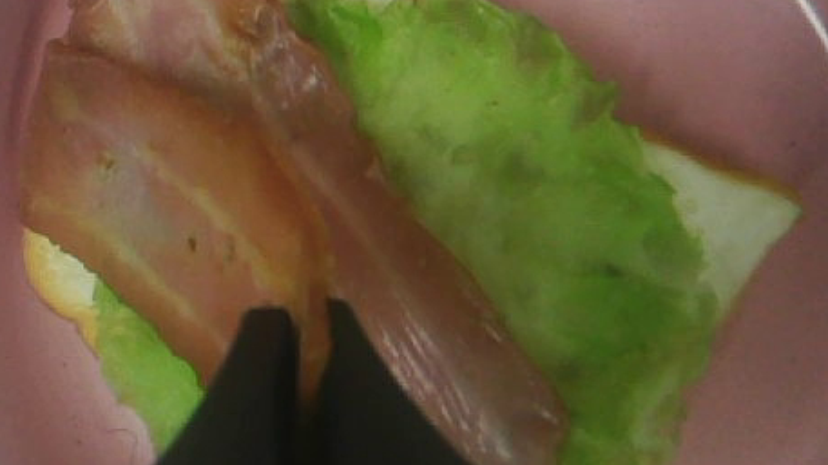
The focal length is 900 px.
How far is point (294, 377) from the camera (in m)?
0.102
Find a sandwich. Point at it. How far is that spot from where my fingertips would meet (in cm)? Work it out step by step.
Where the fingertips would meet: pixel (283, 371), depth ≈ 12.0 cm
Sandwich: pixel (287, 131), depth ≈ 16.8 cm
Ahead = object depth − fingertip depth = 16.8 − 12.0 = 4.8 cm
Right of the fingertips ≈ 0.1 cm
Down from the fingertips ≈ -3.2 cm
Total distance = √(ahead² + right² + down²) = √(4.8² + 0.1² + (-3.2)²) = 5.8 cm
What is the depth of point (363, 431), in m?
0.085
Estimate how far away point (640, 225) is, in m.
0.154
